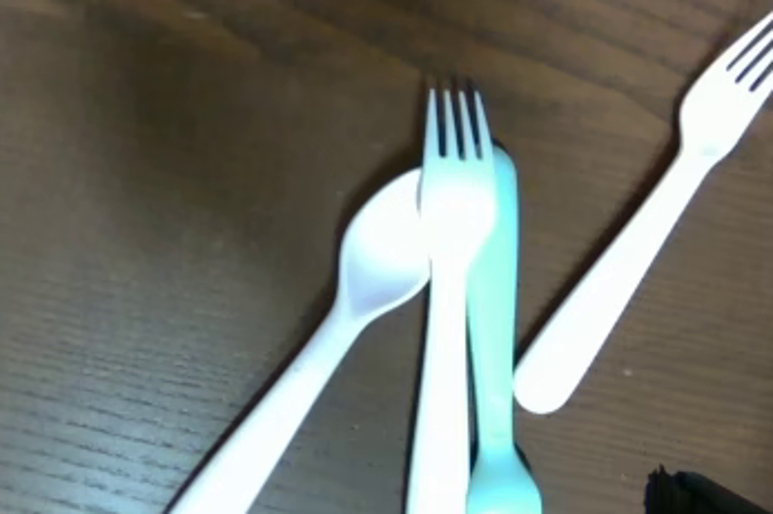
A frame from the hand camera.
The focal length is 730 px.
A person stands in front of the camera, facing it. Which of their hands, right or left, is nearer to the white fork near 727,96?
left
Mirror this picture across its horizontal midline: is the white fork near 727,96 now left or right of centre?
right
